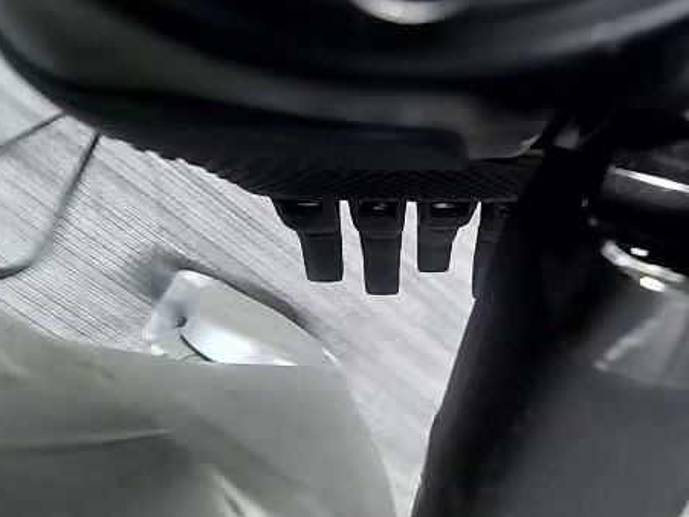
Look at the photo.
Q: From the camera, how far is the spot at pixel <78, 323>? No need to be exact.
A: Roughly 22 inches.
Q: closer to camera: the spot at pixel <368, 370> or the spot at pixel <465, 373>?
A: The spot at pixel <465, 373> is nearer.
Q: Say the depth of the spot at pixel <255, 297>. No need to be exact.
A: Somewhere near 23 inches.
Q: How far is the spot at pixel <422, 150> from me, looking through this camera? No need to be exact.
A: It's about 3 inches away.
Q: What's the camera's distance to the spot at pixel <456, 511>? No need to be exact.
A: Estimated at 3 inches.
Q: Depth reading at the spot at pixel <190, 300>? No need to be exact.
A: Roughly 22 inches from the viewpoint.
